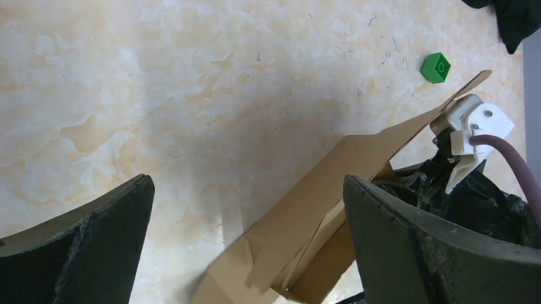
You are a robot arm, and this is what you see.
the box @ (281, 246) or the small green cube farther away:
The small green cube.
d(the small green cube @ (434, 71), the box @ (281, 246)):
35.5 cm.
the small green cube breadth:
3.9 cm.
